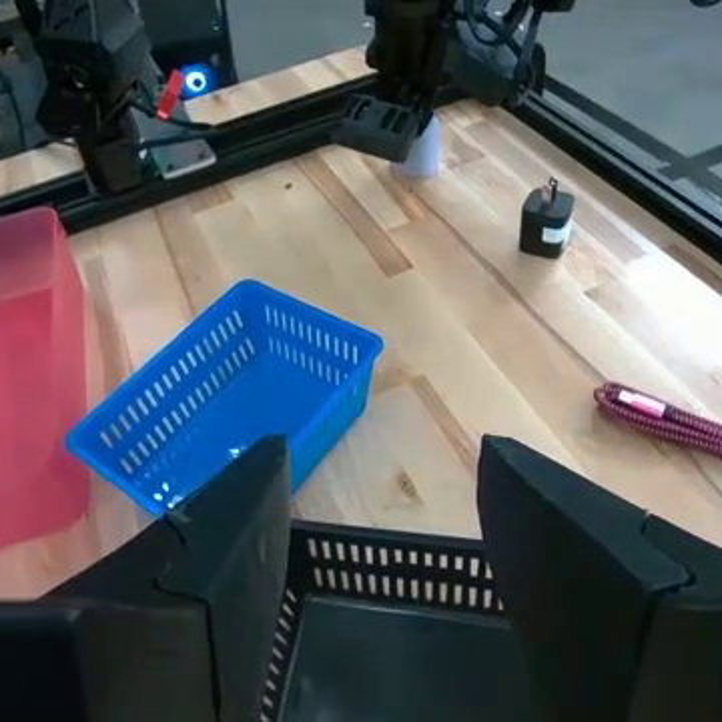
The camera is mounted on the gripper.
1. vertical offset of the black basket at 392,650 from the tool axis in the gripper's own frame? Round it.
18 centimetres down
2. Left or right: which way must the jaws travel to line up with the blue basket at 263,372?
left
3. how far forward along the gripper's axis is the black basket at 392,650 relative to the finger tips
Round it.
~14 centimetres
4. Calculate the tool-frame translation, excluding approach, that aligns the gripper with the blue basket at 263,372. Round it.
6 centimetres left / 11 centimetres down
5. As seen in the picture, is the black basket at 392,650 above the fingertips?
no
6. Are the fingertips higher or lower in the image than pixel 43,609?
higher
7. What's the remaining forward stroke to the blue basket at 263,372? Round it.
~31 centimetres
